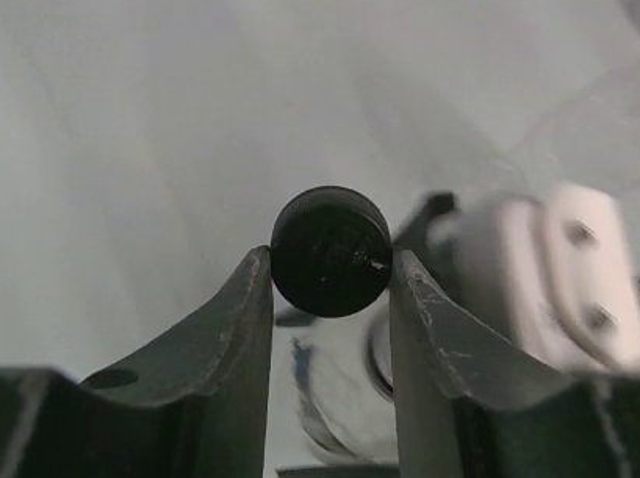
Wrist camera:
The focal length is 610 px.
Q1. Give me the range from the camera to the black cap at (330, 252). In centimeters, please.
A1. Roughly 14.0 centimeters from the viewpoint.

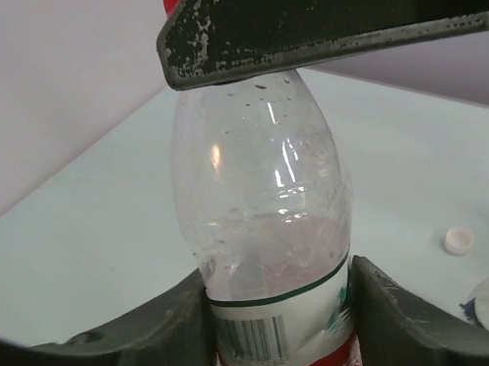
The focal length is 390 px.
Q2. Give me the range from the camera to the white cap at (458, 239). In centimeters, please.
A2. Roughly 45.7 centimeters from the viewpoint.

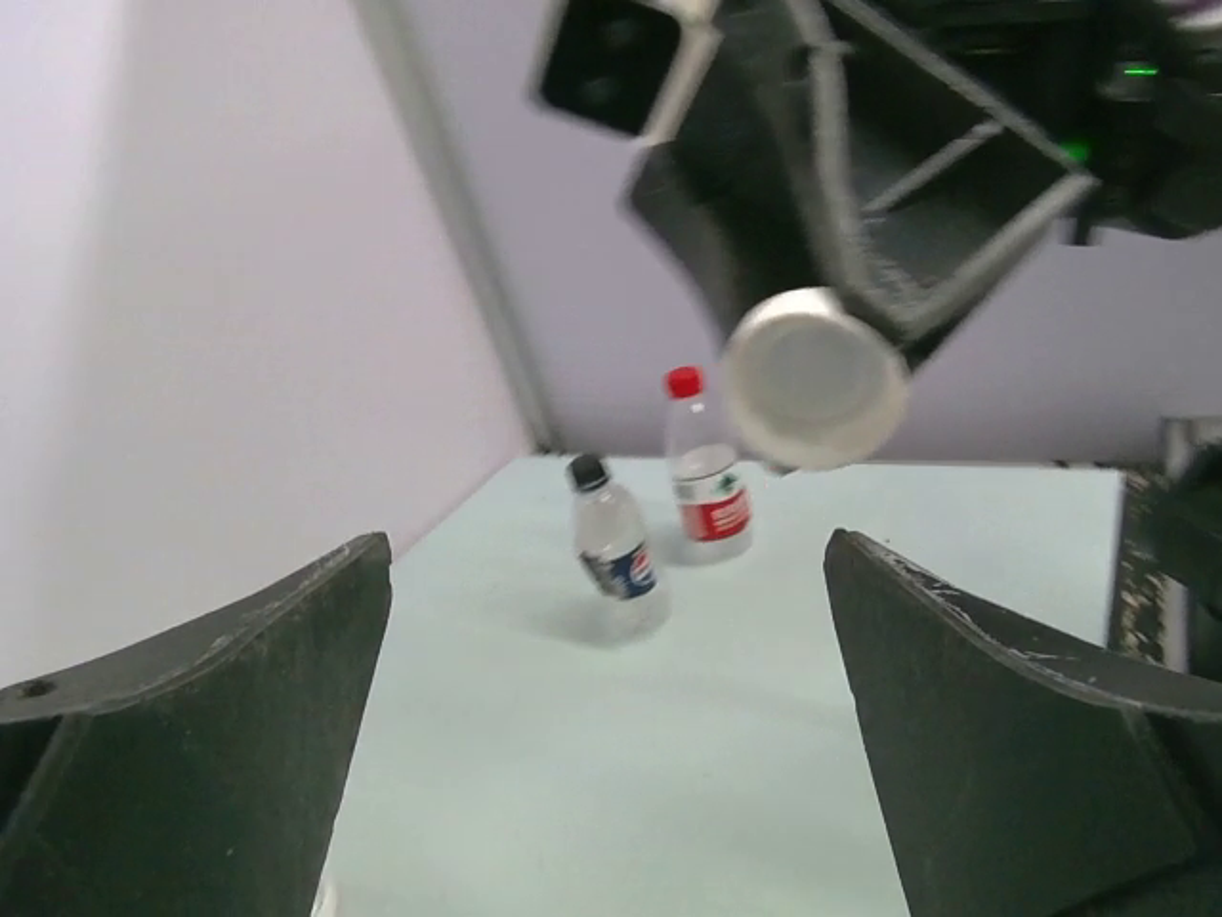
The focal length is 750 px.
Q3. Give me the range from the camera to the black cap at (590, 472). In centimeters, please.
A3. Roughly 58.6 centimeters from the viewpoint.

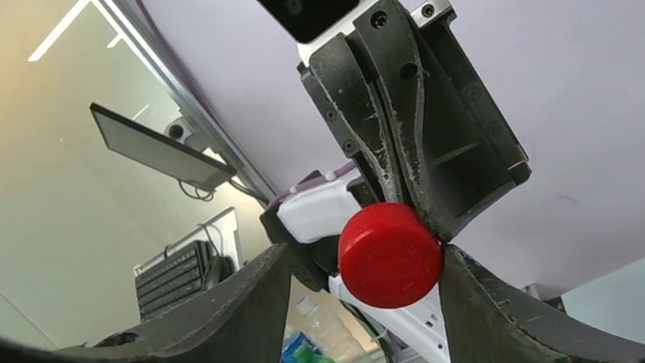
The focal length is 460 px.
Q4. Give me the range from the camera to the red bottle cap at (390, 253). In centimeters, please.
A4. Roughly 13.4 centimeters from the viewpoint.

